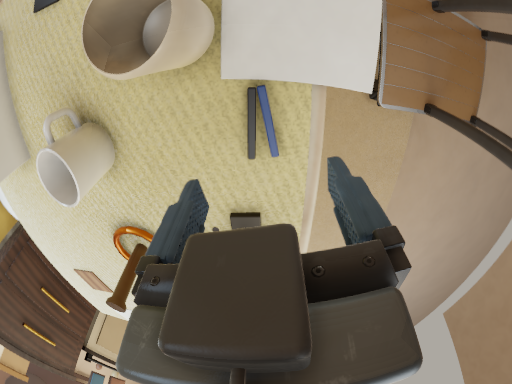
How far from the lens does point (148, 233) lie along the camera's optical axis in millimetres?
362

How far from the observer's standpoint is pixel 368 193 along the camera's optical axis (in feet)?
0.340

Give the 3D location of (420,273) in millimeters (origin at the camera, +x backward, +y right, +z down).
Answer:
(-1808, 1867, 925)

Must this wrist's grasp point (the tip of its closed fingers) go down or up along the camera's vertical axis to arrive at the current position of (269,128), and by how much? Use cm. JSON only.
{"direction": "up", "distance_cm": 6.8}

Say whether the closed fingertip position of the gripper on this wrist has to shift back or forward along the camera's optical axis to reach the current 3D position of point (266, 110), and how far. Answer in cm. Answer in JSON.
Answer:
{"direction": "forward", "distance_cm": 7.1}

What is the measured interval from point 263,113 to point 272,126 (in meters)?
0.019

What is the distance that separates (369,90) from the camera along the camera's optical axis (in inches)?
8.34

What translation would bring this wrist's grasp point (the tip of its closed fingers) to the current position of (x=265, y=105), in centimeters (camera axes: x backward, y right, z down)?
(-6.8, 0.5, -9.0)

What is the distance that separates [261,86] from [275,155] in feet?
0.283

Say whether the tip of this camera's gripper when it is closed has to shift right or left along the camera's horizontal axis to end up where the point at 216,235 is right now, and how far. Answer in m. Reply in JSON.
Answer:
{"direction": "left", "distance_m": 0.017}

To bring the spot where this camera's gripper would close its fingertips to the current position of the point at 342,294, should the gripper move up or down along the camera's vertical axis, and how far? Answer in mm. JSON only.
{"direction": "down", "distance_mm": 37}

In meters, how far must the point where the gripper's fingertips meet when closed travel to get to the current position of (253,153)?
0.111

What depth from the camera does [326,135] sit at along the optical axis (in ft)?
3.260

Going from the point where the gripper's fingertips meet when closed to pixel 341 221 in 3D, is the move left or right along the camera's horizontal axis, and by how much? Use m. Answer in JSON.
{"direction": "right", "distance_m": 0.046}

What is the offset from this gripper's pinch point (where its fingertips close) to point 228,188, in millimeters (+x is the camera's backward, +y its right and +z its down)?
(-147, -45, 1)

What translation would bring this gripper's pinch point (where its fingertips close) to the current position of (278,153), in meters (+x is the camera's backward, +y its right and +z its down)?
(-0.103, 0.022, -0.041)

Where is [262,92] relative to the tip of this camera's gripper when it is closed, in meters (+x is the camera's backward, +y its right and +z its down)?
(-0.059, 0.001, -0.102)

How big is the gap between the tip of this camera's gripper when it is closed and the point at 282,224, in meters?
0.104

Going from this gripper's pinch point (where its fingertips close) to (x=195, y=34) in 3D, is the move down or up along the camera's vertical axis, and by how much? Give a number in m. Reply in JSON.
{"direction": "up", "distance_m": 0.122}
